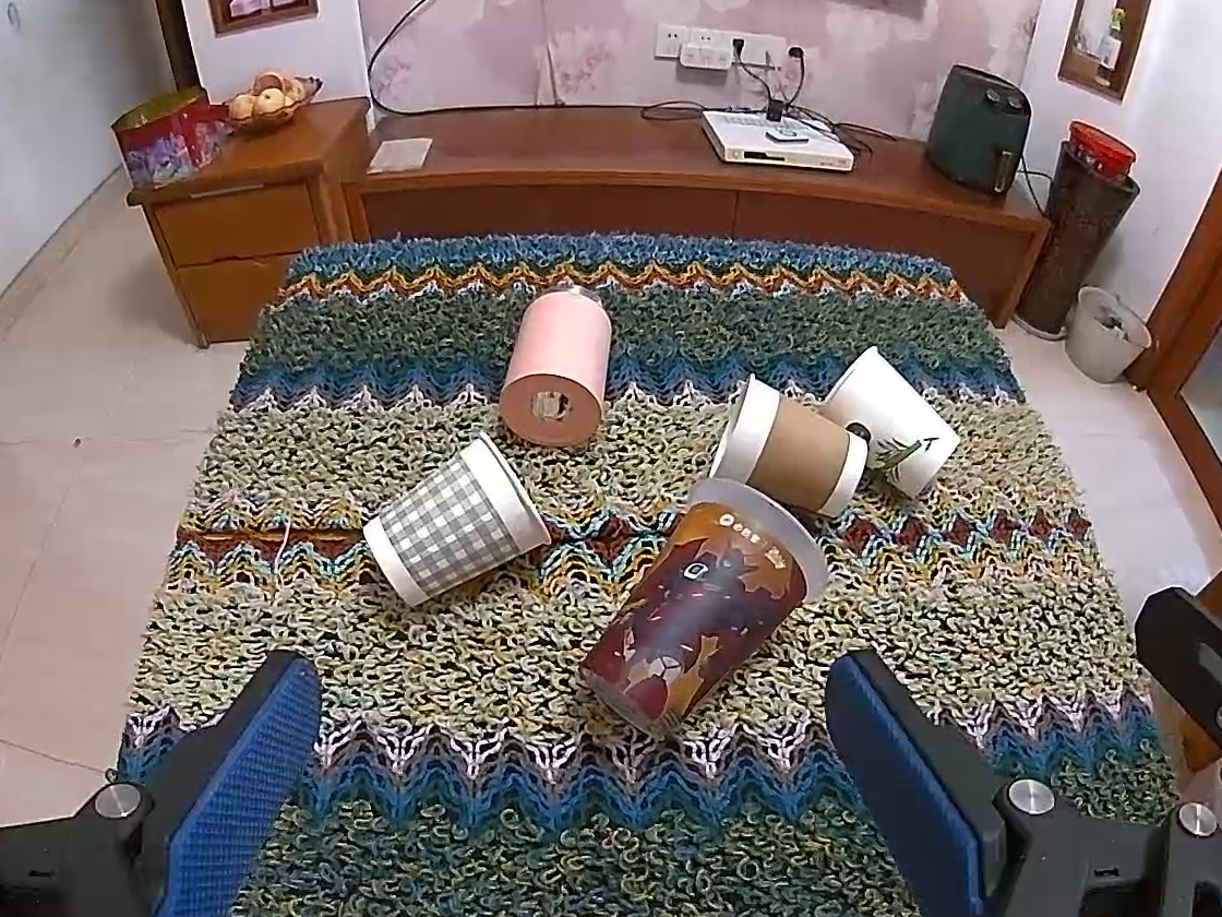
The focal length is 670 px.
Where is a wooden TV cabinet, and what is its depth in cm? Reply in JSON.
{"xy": [674, 181], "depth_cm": 130.2}
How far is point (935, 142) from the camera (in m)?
1.389
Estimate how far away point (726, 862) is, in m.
0.279
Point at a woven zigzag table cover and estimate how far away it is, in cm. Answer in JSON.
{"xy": [565, 891], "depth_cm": 27.2}
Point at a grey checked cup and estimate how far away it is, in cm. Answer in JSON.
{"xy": [456, 520], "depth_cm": 33.6}
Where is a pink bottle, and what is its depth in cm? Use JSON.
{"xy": [556, 383], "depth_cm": 40.0}
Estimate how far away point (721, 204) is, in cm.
133.8
